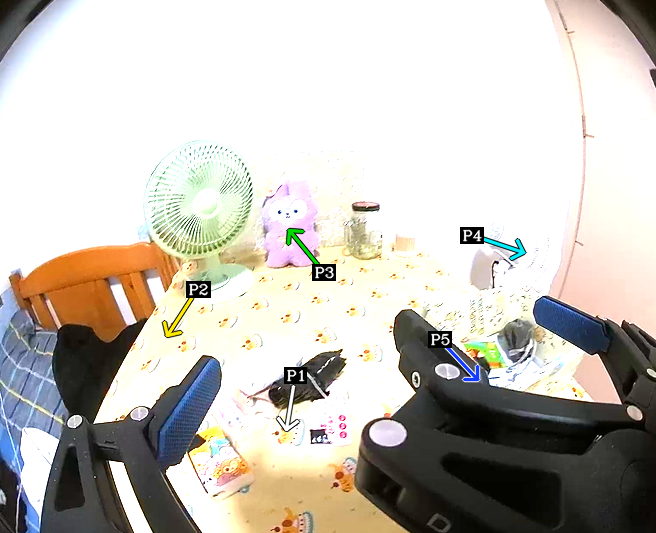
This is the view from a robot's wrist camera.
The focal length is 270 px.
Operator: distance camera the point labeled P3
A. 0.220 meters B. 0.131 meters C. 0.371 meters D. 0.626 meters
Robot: D.
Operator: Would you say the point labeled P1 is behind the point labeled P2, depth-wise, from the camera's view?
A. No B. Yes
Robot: A.
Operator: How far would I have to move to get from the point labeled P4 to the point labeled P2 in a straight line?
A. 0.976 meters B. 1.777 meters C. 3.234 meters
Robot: A.
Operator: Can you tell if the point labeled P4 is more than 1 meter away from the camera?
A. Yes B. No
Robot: B.
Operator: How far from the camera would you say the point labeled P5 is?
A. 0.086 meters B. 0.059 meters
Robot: B.
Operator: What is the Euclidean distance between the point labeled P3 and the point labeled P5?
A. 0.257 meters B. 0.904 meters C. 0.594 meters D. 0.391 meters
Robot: C.
